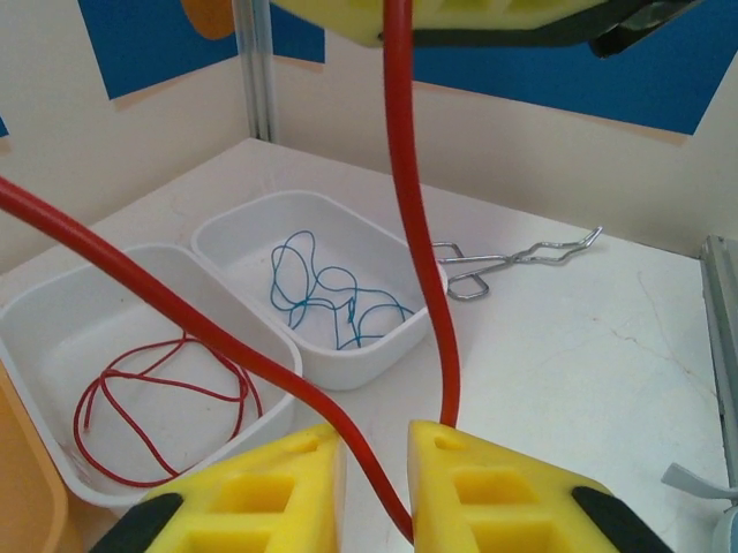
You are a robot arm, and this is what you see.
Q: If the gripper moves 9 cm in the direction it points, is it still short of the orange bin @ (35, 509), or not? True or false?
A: True.
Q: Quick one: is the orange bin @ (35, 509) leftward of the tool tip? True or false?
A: True.
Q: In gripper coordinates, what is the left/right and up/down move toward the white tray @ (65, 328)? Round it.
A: 11 in to the left, then 6 in down.
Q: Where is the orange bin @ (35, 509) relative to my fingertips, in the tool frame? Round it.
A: 9 in to the left, then 8 in down, then 5 in forward.
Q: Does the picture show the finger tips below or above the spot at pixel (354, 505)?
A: Above.
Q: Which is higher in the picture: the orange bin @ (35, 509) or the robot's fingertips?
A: The robot's fingertips.
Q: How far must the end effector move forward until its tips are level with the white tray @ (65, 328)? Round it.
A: 11 in.
